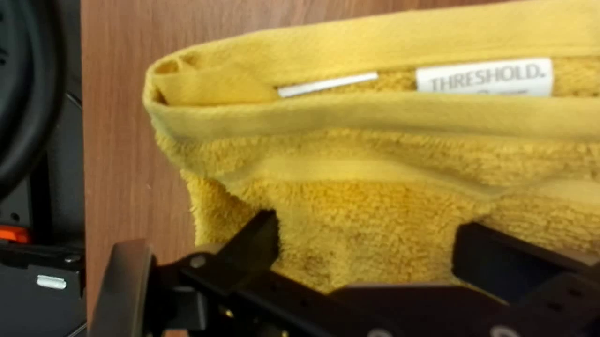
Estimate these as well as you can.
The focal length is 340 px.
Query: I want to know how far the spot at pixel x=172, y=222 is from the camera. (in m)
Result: approx. 0.162 metres
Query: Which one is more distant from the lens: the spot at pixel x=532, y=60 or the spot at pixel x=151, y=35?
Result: the spot at pixel x=151, y=35
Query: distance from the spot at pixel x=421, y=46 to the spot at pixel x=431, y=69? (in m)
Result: approx. 0.009 metres
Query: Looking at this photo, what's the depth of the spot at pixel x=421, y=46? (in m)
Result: approx. 0.119 metres
